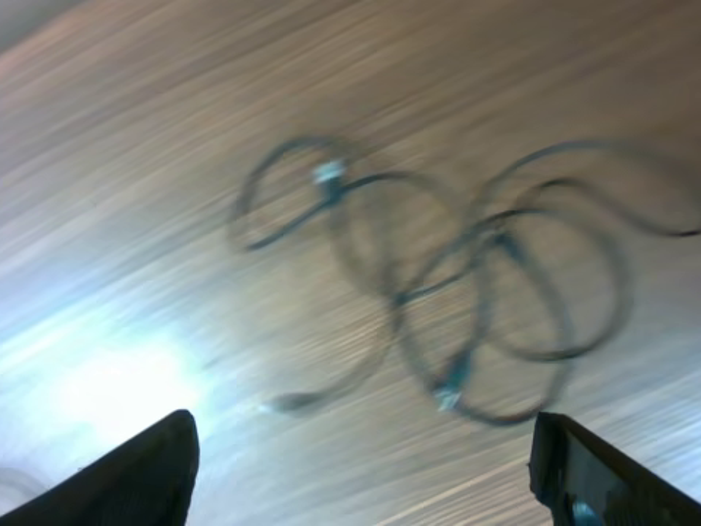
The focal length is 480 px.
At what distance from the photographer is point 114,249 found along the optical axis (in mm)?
411

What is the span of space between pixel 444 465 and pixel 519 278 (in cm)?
15.5

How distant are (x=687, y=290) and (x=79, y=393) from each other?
495mm

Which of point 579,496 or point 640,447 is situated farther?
point 640,447

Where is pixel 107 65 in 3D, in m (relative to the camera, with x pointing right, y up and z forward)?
(-0.211, 0.172, 0.418)

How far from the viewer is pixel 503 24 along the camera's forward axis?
36.4 centimetres

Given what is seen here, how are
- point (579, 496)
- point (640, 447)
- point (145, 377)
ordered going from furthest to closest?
point (145, 377) > point (640, 447) > point (579, 496)

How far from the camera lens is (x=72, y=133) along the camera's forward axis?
42.1 centimetres

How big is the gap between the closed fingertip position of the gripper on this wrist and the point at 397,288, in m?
0.279

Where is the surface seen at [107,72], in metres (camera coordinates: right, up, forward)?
(-0.210, 0.166, 0.418)

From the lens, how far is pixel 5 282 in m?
0.427

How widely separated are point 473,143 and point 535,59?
0.081 meters

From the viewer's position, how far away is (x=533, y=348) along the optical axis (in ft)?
1.160

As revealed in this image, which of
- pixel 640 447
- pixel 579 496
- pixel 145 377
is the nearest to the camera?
pixel 579 496

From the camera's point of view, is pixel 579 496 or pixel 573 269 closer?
pixel 579 496

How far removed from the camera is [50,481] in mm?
414

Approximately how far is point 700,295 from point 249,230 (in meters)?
0.350

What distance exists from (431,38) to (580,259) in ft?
0.684

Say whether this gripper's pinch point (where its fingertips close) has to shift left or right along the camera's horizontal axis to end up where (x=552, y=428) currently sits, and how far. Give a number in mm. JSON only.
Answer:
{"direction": "right", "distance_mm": 35}

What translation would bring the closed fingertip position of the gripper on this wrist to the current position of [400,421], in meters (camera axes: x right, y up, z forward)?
(0.036, -0.089, 0.273)

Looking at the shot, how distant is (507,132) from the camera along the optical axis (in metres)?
0.361

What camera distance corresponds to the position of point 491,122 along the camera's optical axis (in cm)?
36.4

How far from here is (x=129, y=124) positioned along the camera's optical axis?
0.413m

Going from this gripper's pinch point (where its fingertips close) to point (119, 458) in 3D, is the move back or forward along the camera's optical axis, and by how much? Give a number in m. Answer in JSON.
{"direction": "back", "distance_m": 0.022}

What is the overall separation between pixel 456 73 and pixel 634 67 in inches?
5.28

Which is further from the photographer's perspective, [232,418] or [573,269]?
[232,418]

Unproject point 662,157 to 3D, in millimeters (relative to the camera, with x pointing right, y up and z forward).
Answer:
(235, 80, 342)
